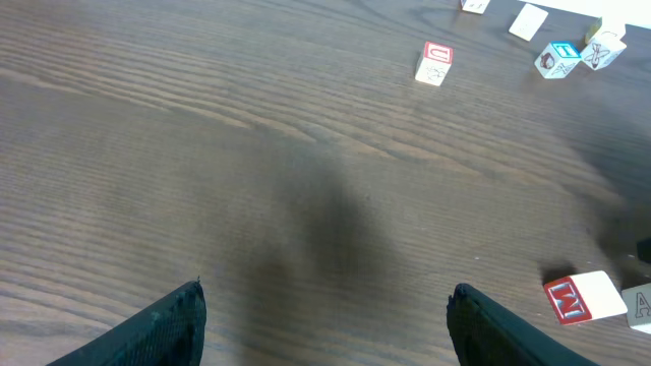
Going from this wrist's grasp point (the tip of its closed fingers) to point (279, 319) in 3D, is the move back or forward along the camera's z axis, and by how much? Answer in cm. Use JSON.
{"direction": "forward", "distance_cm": 12.6}

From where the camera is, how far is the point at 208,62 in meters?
0.339

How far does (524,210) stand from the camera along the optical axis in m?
0.294

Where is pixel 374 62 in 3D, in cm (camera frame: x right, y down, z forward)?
(5.3, -13.6, 37.3)

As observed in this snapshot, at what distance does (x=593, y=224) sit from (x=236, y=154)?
0.326 metres

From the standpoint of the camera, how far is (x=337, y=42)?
1.256ft

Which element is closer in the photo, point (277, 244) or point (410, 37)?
point (277, 244)

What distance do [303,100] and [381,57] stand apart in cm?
11.7

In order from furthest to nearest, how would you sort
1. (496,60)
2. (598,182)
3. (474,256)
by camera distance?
(496,60)
(598,182)
(474,256)

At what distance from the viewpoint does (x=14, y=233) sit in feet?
0.748

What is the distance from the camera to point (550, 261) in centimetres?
27.1

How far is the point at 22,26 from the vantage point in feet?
1.093

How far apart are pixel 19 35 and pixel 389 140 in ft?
1.249

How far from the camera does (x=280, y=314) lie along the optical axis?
0.224m

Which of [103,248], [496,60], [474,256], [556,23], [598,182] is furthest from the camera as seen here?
[556,23]

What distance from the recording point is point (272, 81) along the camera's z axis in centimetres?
33.7

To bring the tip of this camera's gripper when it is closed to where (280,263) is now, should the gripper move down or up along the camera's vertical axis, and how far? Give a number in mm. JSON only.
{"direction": "down", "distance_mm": 25}

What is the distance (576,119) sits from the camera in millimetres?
368

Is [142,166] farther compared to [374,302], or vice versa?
[142,166]

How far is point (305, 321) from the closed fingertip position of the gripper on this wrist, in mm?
142

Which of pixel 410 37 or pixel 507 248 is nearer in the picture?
pixel 507 248

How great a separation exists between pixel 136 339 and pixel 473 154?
0.318 meters

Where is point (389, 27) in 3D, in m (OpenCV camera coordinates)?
(0.076, -0.194, 0.412)

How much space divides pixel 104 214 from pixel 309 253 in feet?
0.510

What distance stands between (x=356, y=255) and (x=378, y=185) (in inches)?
2.66

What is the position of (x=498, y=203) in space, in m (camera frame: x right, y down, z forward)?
(0.153, 0.019, 0.294)

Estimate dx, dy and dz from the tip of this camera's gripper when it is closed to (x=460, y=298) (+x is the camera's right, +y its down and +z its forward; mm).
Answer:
(37, -3, -7)
